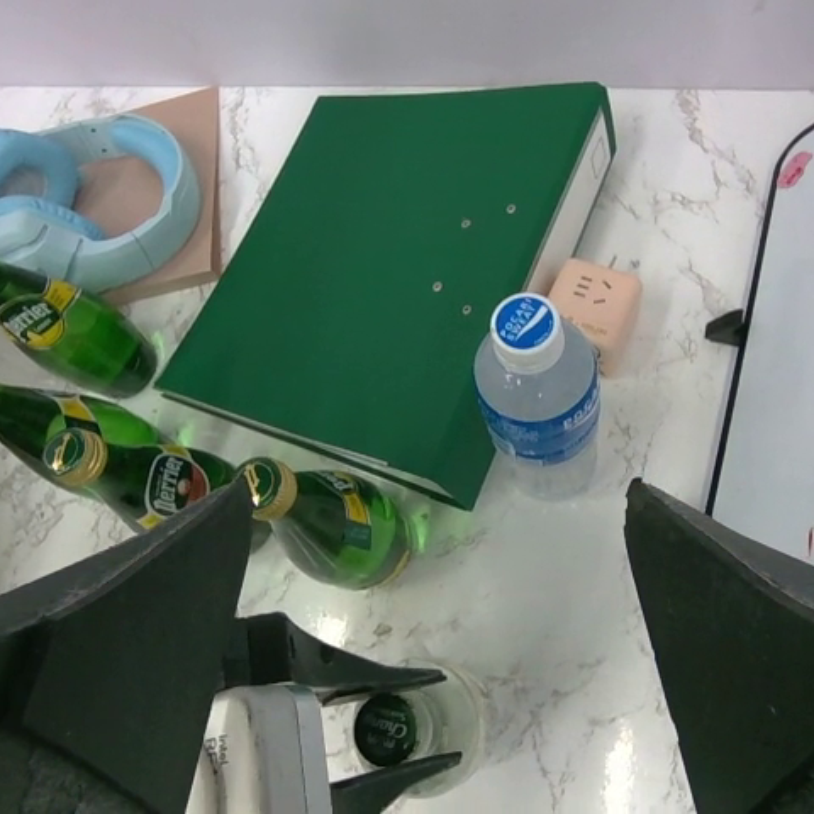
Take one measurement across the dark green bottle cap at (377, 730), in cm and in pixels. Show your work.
True size ~ 2.5 cm
Endpoints: (355, 730), (416, 730)
Size in pixels = 416 - 355 = 61 px
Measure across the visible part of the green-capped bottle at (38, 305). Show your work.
True size ~ 5.1 cm
Endpoints: (18, 345), (51, 280)
Size in pixels = sqrt((51 - 18)**2 + (345 - 280)**2) = 73 px
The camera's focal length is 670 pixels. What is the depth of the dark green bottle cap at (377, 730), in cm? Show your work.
Distance from the camera = focal length * true size / size in pixels = 670 * 2.5 / 61 = 27.5 cm
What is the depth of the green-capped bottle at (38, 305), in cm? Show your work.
Distance from the camera = focal length * true size / size in pixels = 670 * 5.1 / 73 = 46.8 cm
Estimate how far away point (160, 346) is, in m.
0.570
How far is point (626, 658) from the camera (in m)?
0.416
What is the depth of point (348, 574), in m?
0.383
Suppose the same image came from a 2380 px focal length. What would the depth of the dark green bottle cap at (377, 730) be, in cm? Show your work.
Distance from the camera = focal length * true size / size in pixels = 2380 * 2.5 / 61 = 97.5 cm
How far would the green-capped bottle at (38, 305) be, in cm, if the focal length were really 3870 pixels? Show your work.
Distance from the camera = focal length * true size / size in pixels = 3870 * 5.1 / 73 = 270.4 cm
